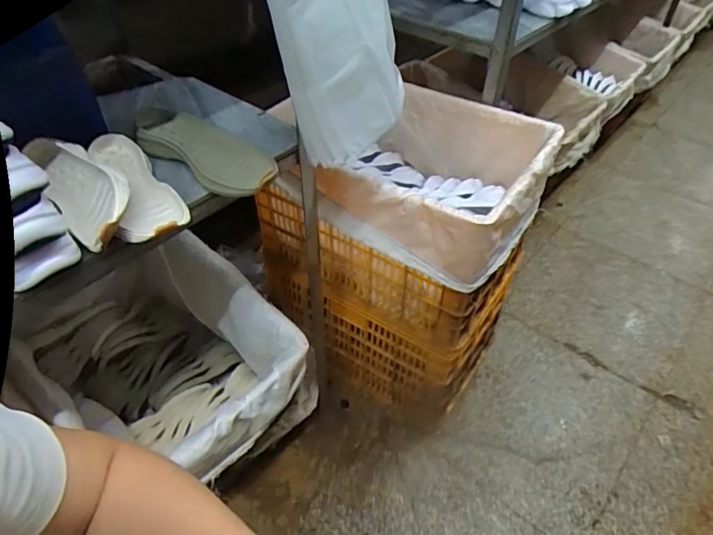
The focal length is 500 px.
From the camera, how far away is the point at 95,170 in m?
0.713

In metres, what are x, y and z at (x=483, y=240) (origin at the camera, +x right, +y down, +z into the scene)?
(0.247, -0.053, 0.973)

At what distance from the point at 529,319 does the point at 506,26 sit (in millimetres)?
1077

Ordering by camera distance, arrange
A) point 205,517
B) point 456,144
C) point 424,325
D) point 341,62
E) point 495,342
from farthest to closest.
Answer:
point 495,342 > point 456,144 > point 424,325 > point 341,62 > point 205,517

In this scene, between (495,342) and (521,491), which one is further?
(495,342)

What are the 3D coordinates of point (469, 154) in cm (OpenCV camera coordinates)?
(33.1, -33.1, 146.3)

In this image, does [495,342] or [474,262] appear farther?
[495,342]

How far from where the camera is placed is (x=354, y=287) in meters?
1.382

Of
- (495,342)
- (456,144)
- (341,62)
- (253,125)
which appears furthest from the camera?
(495,342)

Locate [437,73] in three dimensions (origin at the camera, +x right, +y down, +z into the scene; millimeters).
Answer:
(367, -881, 2265)

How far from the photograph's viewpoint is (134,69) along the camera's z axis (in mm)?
1240

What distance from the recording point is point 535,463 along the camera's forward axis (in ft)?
4.760

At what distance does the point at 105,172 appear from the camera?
2.286ft

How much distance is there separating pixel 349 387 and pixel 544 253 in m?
1.095

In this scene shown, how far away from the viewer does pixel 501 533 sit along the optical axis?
1295mm

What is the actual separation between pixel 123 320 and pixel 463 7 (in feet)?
4.658

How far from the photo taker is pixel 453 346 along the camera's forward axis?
1.260 m

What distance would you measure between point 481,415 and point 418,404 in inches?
9.50

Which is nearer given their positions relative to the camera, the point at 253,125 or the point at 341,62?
the point at 341,62

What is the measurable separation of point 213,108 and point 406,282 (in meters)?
0.589

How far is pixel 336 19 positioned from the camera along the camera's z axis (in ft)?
2.454

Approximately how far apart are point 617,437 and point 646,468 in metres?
0.109

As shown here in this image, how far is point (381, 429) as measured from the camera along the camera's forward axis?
1519 mm
